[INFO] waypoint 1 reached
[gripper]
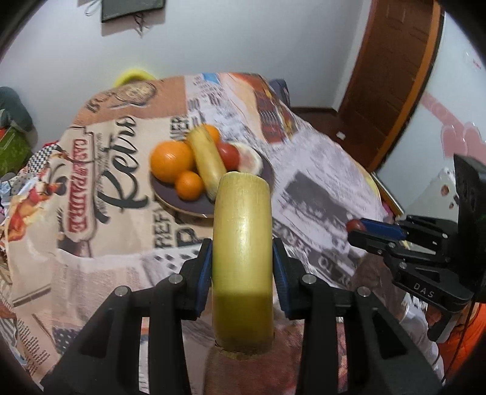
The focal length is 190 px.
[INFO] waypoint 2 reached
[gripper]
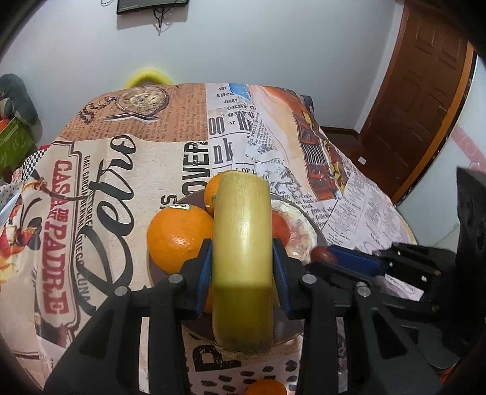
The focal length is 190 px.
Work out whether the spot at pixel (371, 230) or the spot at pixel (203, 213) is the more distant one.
spot at pixel (371, 230)
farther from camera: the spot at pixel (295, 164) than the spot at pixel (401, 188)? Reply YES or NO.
NO
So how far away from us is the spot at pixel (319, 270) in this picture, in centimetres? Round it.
13
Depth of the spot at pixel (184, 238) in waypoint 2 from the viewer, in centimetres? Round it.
14
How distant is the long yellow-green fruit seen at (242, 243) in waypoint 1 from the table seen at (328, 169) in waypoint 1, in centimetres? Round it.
31
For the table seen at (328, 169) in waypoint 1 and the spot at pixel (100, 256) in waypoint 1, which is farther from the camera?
table seen at (328, 169) in waypoint 1
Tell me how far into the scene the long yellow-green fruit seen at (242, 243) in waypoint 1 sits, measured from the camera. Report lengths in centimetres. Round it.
10
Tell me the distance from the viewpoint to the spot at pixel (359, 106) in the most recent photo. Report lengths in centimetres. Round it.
159
